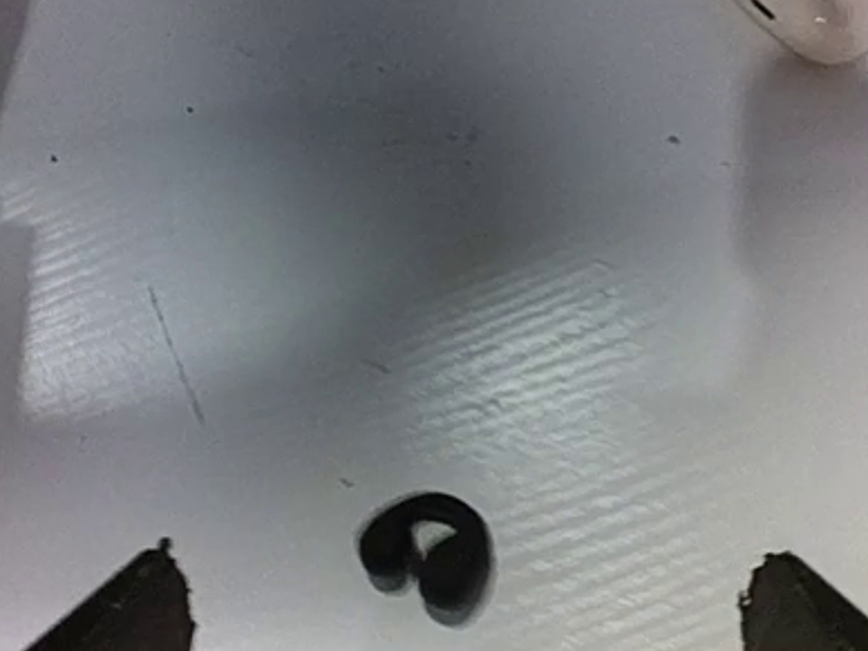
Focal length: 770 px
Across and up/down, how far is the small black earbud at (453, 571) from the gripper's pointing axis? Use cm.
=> 0.4 centimeters left, 4.1 centimeters down
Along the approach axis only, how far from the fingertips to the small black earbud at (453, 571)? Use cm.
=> approx. 3.7 centimeters
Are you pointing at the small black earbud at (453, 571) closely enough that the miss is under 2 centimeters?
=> no
